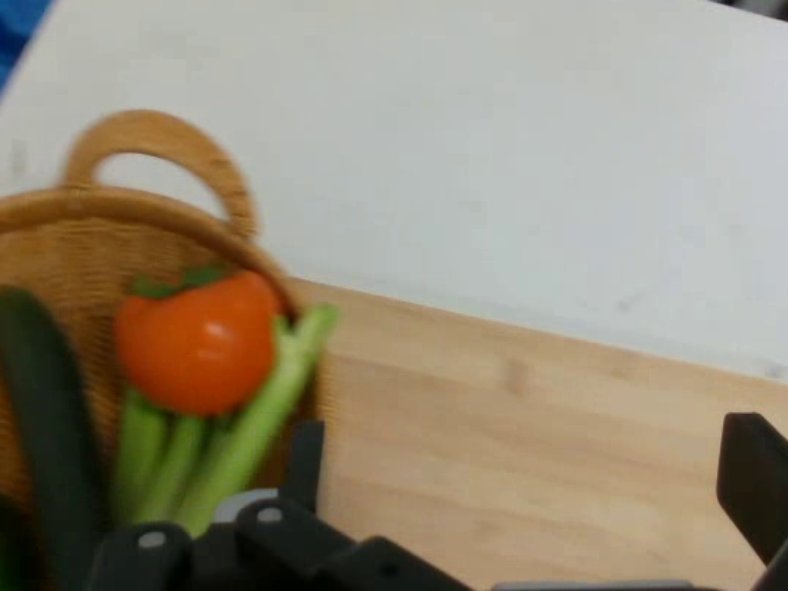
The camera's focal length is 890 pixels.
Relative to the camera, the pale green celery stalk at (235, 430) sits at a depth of 0.47 metres.
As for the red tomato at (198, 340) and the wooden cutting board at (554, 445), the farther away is the wooden cutting board.
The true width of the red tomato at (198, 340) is 0.08 metres.
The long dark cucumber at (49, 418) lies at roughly 0.46 metres from the camera.
